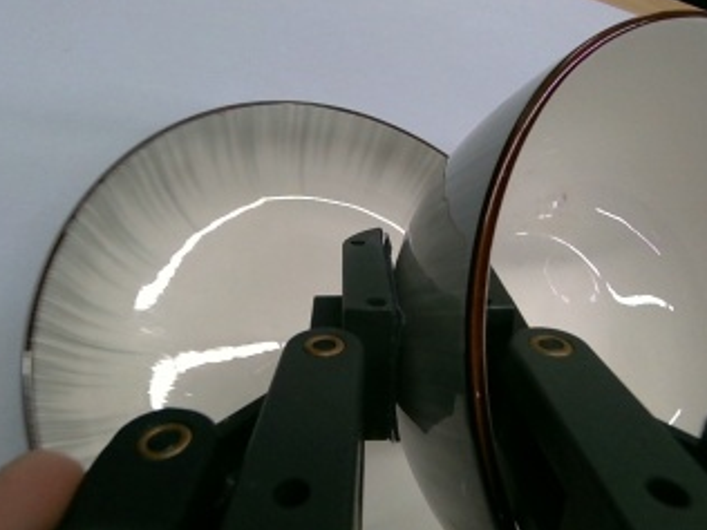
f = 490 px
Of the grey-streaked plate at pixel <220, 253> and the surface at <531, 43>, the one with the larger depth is the surface at <531, 43>.
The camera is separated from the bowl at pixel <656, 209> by 15.4 centimetres.
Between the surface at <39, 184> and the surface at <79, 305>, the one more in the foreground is the surface at <79, 305>.
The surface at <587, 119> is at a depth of 12.8 centimetres.
